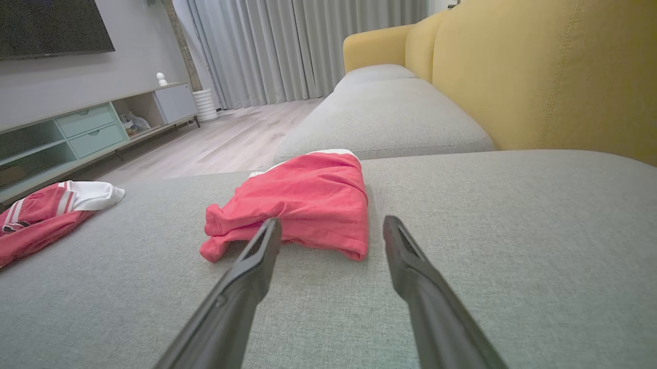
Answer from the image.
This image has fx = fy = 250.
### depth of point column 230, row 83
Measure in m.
3.596 m

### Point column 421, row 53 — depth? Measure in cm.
157.2 cm

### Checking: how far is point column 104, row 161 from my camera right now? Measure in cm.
220.6 cm

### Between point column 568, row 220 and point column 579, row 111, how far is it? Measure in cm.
37.8 cm

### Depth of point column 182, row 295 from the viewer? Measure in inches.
8.7 in

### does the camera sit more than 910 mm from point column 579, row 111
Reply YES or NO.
NO

